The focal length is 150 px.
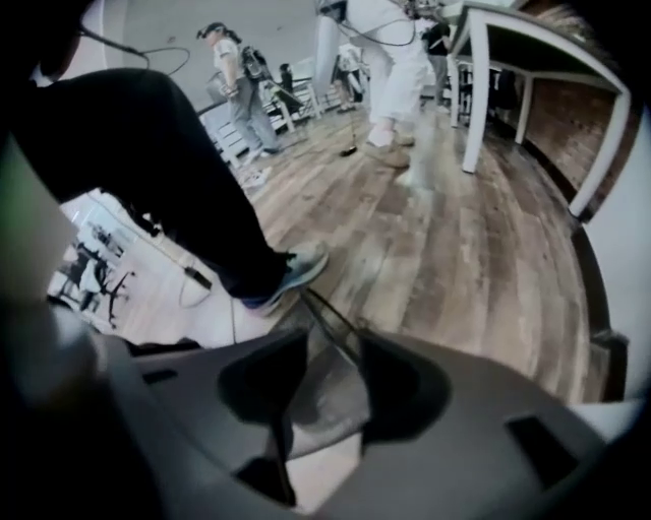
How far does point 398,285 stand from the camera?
1.187 feet

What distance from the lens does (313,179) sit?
0.797 metres

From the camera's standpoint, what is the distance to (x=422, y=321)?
0.976 feet

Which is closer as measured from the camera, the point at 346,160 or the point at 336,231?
the point at 336,231

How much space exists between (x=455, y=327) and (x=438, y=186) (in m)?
0.556

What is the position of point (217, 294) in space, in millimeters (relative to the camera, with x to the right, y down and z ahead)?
(-429, 152, 505)

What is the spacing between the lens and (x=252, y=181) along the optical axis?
3.195 feet

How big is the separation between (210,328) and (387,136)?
1.076 m

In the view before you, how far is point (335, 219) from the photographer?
557 mm

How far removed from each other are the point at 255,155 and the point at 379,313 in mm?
2088

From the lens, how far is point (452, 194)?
48.8 cm

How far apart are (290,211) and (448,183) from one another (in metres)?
0.716

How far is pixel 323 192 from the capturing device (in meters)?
0.688

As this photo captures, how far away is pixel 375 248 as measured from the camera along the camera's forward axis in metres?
0.443

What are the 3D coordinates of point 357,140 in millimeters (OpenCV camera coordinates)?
(235, -925, 1056)

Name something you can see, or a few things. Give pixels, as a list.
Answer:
- mesh wall [323, 391]

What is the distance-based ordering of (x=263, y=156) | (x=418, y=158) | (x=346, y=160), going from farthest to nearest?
(x=263, y=156) > (x=346, y=160) > (x=418, y=158)

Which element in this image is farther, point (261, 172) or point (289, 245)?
point (261, 172)
